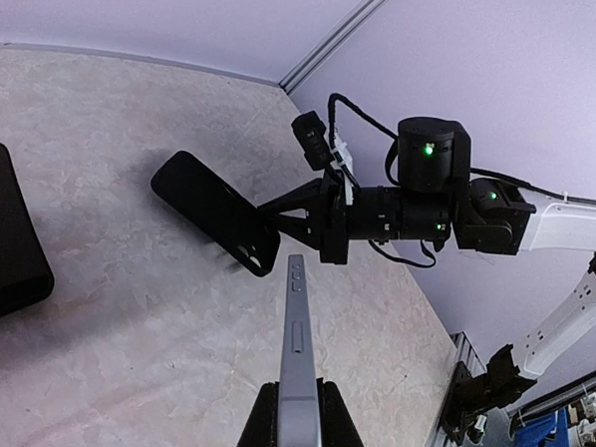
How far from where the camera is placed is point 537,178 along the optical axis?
60.1 centimetres

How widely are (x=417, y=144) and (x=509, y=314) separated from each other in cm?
59.0

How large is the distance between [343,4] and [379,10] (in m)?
0.10

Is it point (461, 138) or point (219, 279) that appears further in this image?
point (219, 279)

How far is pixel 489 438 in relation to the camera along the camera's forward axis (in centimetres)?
55.2

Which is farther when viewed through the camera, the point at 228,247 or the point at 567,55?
the point at 567,55

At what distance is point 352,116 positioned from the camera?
79.7 centimetres

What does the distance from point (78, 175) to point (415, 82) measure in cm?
67.7

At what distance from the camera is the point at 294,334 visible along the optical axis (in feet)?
0.32

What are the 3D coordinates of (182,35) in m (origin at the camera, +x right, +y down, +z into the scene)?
(-0.193, -0.317, 0.514)

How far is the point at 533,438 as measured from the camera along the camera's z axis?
0.59m

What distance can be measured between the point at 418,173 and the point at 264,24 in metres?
0.48

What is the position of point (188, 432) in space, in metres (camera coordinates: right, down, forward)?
(-0.085, 0.164, 0.235)

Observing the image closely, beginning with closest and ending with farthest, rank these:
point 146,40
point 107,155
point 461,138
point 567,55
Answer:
point 461,138 < point 107,155 < point 146,40 < point 567,55

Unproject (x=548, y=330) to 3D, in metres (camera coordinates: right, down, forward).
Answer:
(0.387, 0.165, 0.431)

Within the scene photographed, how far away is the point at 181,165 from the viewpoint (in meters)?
0.35

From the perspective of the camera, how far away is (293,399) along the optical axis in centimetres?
7.4

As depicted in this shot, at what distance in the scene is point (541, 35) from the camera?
531mm

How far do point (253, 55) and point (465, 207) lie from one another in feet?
1.82

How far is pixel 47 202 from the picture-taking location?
253mm

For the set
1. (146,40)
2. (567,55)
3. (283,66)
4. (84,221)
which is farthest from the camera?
(283,66)

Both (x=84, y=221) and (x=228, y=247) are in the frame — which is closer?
(x=84, y=221)

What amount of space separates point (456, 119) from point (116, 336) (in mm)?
713
